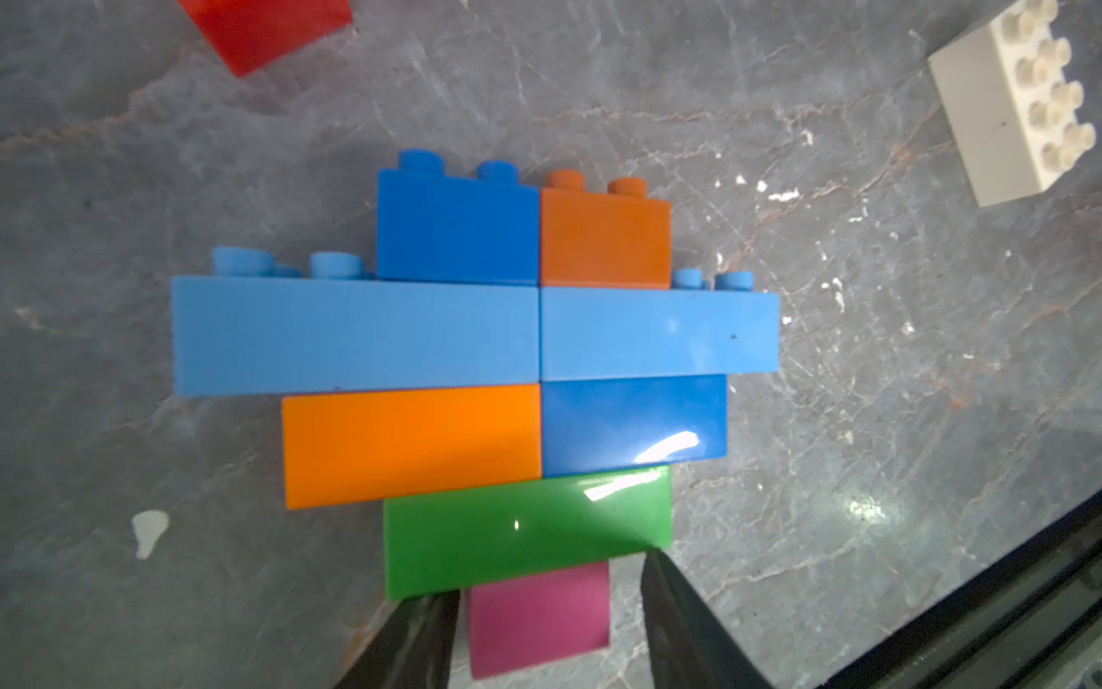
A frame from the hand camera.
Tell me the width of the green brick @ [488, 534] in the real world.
1.9 cm

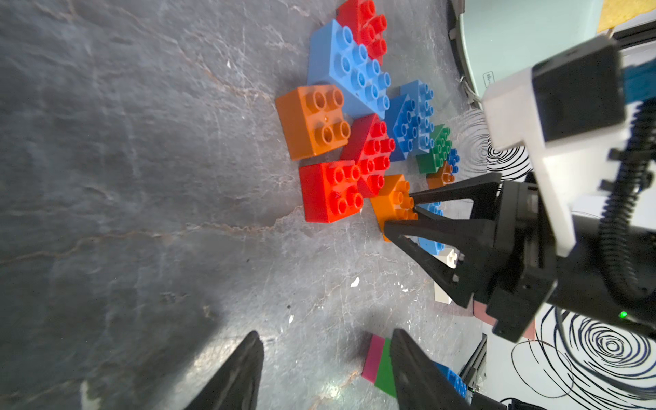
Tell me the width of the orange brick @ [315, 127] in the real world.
3.6 cm

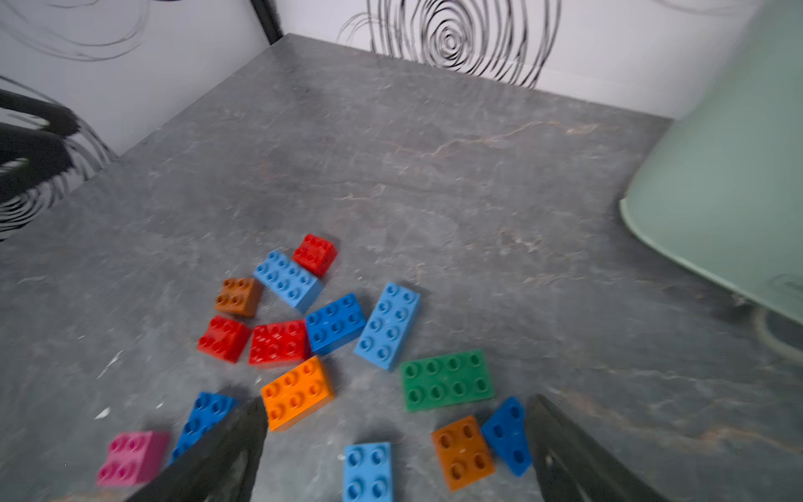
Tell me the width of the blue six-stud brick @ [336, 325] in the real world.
4.8 cm

